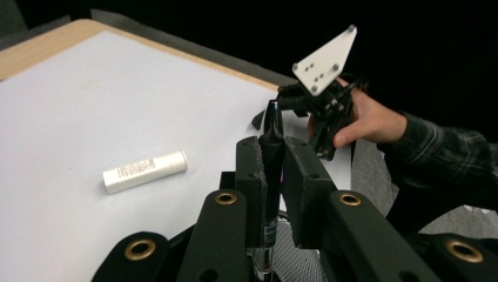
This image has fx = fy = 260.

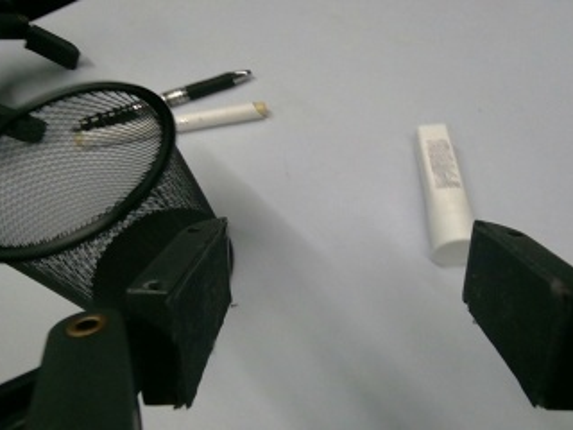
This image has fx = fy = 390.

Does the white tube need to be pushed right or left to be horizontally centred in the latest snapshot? left
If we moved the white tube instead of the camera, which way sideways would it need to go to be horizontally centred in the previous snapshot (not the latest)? right
